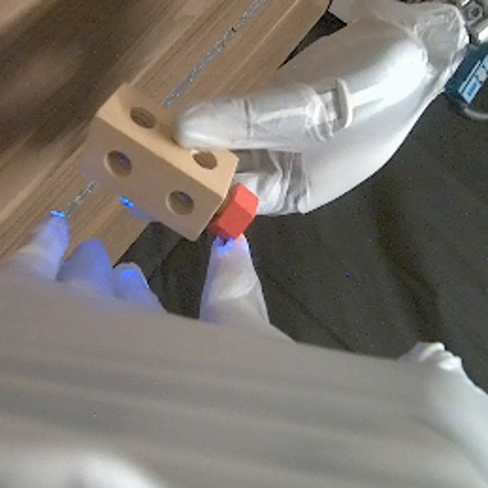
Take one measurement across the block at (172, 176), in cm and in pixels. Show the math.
Actual size ≈ 6.5 cm
Edge pixels: (92, 121), (219, 208)
Size in pixels = √((219 − 92)² + (208 − 121)²) = 154 px
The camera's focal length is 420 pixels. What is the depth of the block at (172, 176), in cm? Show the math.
Distance = focal length × actual size / size in pixels = 420 × 6.5 / 154 = 17.7 cm
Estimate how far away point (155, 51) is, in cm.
35.2
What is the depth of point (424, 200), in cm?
78.1
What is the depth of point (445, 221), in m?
0.773
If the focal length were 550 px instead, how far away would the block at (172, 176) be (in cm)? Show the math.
Distance = focal length × actual size / size in pixels = 550 × 6.5 / 154 = 23.2 cm
